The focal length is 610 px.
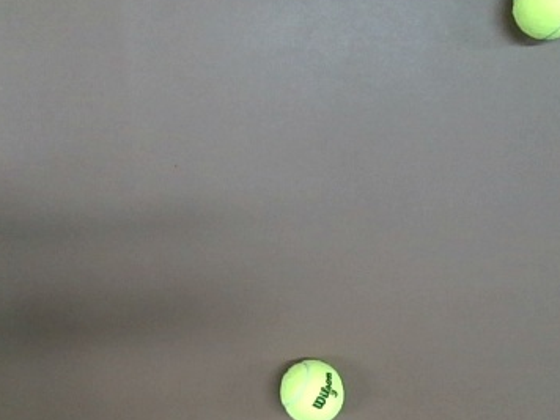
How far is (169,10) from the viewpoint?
61.0 centimetres

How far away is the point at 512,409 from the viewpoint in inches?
27.78

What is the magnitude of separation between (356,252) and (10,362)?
41.0 centimetres

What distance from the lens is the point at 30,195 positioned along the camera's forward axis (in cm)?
63.5

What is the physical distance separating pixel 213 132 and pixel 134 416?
337 mm

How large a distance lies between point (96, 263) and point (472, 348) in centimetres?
42.7

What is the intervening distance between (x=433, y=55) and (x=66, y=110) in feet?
1.25

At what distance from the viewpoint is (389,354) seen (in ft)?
2.25

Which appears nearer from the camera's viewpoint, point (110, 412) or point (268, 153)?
point (268, 153)

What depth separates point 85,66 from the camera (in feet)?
2.02

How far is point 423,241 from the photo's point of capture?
0.67 meters

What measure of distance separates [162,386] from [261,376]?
4.47 inches

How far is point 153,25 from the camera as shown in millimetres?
612

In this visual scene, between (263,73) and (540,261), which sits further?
(540,261)

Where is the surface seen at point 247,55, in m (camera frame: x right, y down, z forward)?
(-0.034, -0.156, 0.622)

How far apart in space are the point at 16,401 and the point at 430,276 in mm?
491

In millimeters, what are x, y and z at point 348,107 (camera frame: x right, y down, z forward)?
(69, -105, 637)

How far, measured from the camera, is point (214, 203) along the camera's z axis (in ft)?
2.12

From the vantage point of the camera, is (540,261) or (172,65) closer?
(172,65)

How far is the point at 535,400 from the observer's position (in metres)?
0.70

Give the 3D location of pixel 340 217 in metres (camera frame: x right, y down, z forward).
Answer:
(0.063, 0.009, 0.657)
